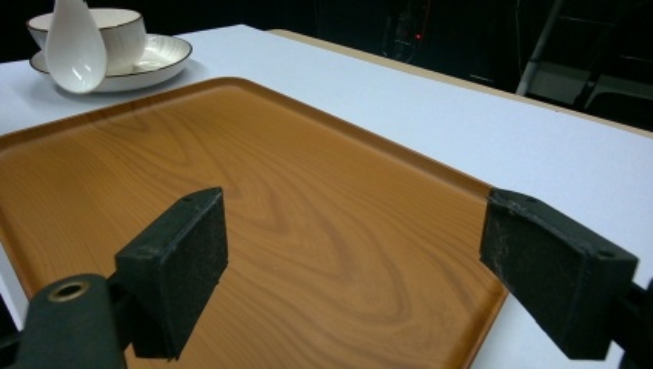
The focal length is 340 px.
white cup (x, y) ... (116, 36)
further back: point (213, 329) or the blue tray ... No blue tray in view.
